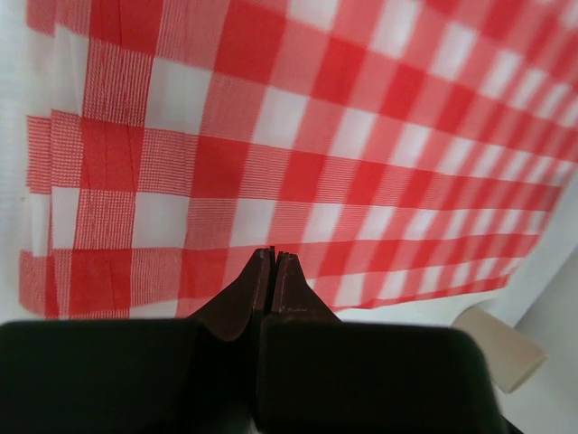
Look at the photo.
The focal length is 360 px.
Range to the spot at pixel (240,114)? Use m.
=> 0.17
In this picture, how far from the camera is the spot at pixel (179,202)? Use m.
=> 0.19
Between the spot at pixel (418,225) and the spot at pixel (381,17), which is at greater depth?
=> spot at pixel (418,225)
